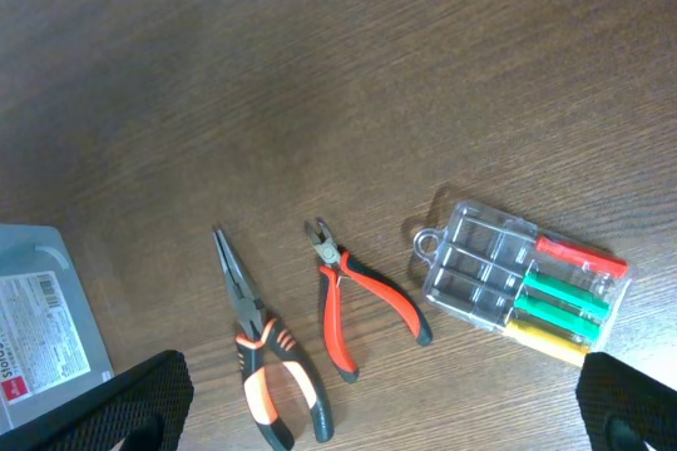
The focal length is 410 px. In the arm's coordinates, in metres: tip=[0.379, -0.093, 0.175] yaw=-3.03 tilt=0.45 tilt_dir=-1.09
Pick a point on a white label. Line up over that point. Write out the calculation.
White label: at (33, 346)
Where the gripper would land: (430, 275)
Gap right in the image ≈ -0.254 m
Gap up in the image ≈ -0.048 m
Image right, in the arm's axes = (cos(yaw), sin(yaw)) = (cos(-3.03), sin(-3.03)) = (-0.994, -0.111)
Image up, in the arm's axes = (-sin(yaw), cos(yaw)) = (0.111, -0.994)
Move = gap right × image right + gap up × image up = -0.254 × (-0.994, -0.111) + (-0.048) × (0.111, -0.994) = (0.247, 0.076) m
Goal = tip + move = (0.379, -0.093) + (0.247, 0.076) = (0.626, -0.017) m
Length of the move = √(0.247² + 0.076²) = 0.258 m
Already lined up (within 0.02 m)? 0.258 ≥ 0.02, so no
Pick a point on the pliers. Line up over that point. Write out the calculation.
Pliers: at (267, 333)
Where the gripper would land: (430, 275)
Gap right in the image ≈ -0.111 m
Gap up in the image ≈ -0.043 m
Image right, in the arm's axes = (cos(yaw), sin(yaw)) = (cos(-3.03), sin(-3.03)) = (-0.994, -0.111)
Image up, in the arm's axes = (-sin(yaw), cos(yaw)) = (0.111, -0.994)
Move = gap right × image right + gap up × image up = -0.111 × (-0.994, -0.111) + (-0.043) × (0.111, -0.994) = (0.106, 0.055) m
Goal = tip + move = (0.379, -0.093) + (0.106, 0.055) = (0.485, -0.038) m
Length of the move = √(0.106² + 0.055²) = 0.119 m
Already lined up (within 0.02 m)? 0.119 ≥ 0.02, so no
